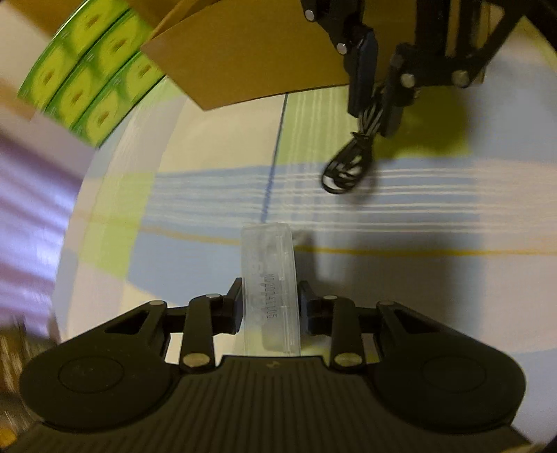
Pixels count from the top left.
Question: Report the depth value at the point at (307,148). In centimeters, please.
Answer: About 21.6 cm

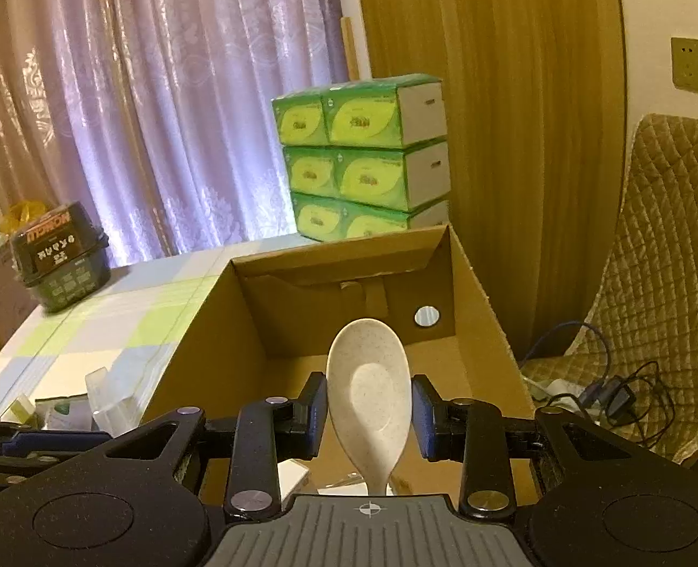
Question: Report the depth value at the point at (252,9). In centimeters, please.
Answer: About 120.2 cm

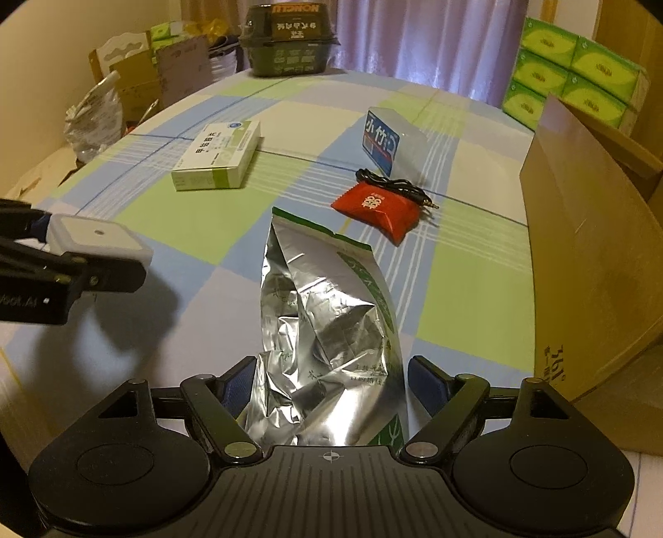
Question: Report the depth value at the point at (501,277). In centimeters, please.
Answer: About 22.7 cm

